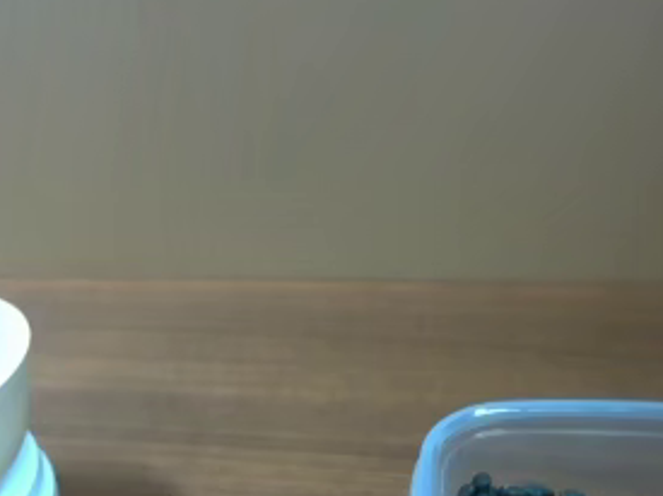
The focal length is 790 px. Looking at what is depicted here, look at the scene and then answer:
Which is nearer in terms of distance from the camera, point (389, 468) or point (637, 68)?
point (389, 468)

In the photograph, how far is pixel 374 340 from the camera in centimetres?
54.3

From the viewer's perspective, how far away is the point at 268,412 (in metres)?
0.464

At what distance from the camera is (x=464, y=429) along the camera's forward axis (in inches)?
12.58

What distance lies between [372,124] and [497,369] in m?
0.207

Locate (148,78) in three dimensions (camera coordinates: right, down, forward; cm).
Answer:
(-14.0, -12.8, 59.7)

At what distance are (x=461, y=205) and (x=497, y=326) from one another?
10.3 centimetres

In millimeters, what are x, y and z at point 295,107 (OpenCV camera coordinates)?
(-28, -105, 594)

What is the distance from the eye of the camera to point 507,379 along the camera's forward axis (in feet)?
1.607

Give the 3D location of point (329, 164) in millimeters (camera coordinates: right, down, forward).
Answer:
(-3, -63, 608)

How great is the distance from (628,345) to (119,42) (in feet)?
1.384

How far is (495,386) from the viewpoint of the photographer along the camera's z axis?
48.2 centimetres

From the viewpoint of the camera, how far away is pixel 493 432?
0.326 meters

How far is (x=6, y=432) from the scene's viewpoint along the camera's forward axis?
12.56 inches

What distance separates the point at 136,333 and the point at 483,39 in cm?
32.4

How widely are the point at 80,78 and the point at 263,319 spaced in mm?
234

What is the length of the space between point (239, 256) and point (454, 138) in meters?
0.195

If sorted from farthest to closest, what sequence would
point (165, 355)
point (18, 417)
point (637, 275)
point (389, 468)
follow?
point (637, 275) > point (165, 355) > point (389, 468) > point (18, 417)

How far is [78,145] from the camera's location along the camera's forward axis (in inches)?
24.58

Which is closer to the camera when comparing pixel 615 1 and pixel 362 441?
pixel 362 441

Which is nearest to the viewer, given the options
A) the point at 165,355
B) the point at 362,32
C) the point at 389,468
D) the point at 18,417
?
the point at 18,417

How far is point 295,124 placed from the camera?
1.963 ft

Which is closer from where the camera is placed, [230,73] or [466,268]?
[230,73]
